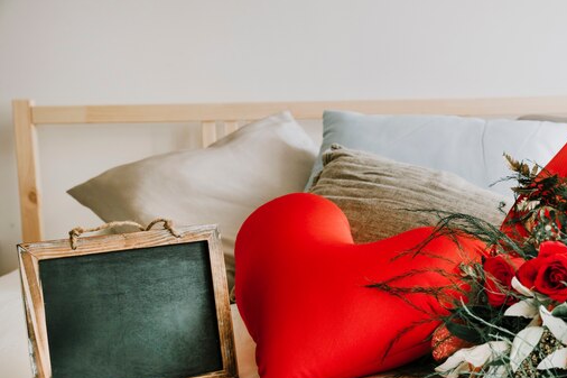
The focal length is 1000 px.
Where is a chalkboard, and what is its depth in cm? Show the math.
Location: (128, 319)
Endpoints: (29, 334), (226, 303)
Size in the image = √((226 - 29)² + (334 - 303)²) = 199 px
Real size ≈ 28.7 cm
Distance from the camera = focal length · real size / size in the image = 1000 · 28.7 / 199 = 144.2 cm
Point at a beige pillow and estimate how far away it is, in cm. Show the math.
Location: (207, 180)
Endpoints: (86, 206), (315, 155)
Size in the image = √((315 - 86)² + (206 - 155)²) = 235 px
Real size ≈ 48.7 cm
Distance from the camera = focal length · real size / size in the image = 1000 · 48.7 / 235 = 207.2 cm
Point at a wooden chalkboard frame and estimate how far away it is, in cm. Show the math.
Location: (111, 246)
Endpoints: (28, 333), (228, 300)
Size in the image = √((228 - 28)² + (333 - 300)²) = 203 px
Real size ≈ 28.5 cm
Distance from the camera = focal length · real size / size in the image = 1000 · 28.5 / 203 = 140.4 cm
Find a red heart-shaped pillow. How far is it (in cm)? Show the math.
Location: (334, 294)
Endpoints: (235, 294), (480, 254)
Size in the image = √((480 - 235)² + (294 - 254)²) = 248 px
Real size ≈ 35.4 cm
Distance from the camera = focal length · real size / size in the image = 1000 · 35.4 / 248 = 142.7 cm
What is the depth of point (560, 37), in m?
2.516
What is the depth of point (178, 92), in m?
2.530
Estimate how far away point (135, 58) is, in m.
2.516
